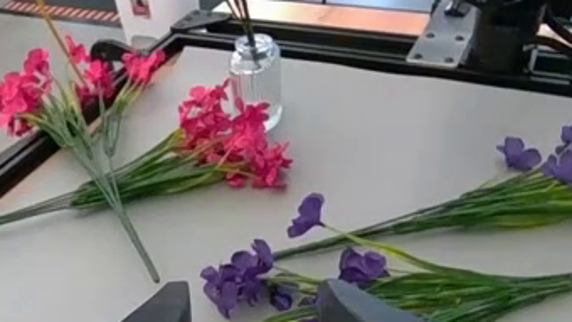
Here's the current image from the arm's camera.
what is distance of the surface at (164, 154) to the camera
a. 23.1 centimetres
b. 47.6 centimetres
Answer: b
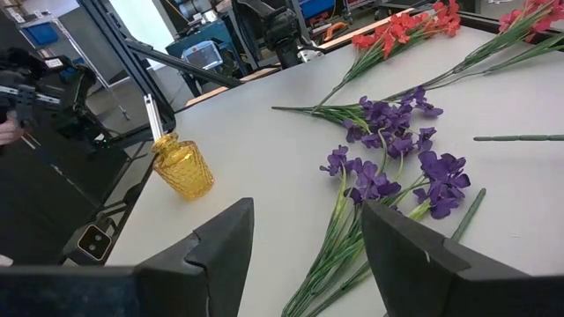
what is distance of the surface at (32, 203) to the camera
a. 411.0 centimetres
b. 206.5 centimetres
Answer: b
